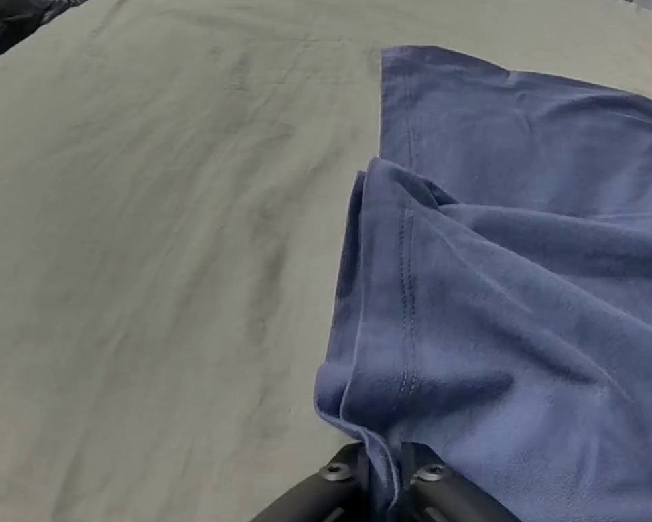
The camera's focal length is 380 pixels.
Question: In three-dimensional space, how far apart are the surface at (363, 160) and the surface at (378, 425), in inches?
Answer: 5.3 inches

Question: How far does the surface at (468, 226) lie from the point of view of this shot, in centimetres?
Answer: 15.3 centimetres

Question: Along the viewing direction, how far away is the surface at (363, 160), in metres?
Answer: 0.198 metres

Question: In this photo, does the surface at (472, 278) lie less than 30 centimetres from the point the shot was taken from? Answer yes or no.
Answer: yes

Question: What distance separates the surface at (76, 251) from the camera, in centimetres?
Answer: 17.6 centimetres

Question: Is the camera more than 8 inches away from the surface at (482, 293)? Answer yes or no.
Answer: no

